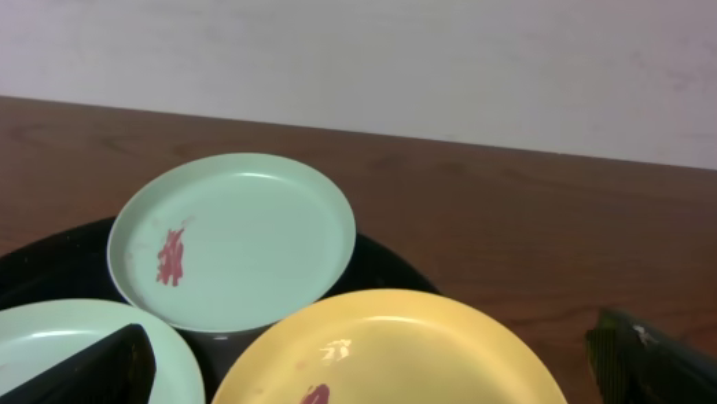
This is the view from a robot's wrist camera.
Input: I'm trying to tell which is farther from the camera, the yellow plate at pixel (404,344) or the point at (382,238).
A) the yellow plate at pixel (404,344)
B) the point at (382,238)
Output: B
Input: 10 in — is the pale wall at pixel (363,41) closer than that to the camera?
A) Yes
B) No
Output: B
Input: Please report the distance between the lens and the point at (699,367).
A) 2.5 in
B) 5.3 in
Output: A
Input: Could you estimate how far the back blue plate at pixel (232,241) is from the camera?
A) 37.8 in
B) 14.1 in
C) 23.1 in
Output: B
